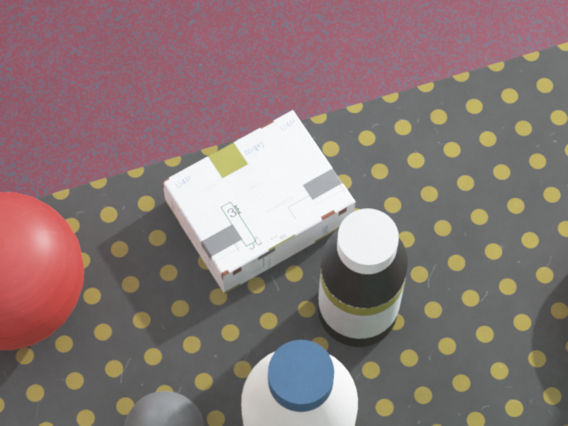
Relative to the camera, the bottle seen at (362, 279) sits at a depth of 82.1 cm.
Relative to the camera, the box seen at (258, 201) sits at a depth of 90.2 cm.
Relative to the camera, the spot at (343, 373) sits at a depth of 77.2 cm.
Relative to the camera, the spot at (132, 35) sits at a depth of 176.3 cm.
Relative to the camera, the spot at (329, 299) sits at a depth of 85.5 cm.
